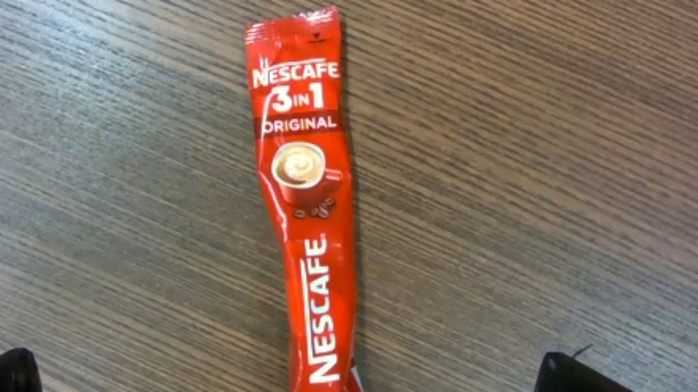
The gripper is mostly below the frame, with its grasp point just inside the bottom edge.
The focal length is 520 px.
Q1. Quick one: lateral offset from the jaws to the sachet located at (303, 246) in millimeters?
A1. right: 5 mm

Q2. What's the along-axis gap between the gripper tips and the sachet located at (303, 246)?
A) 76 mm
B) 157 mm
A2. A)

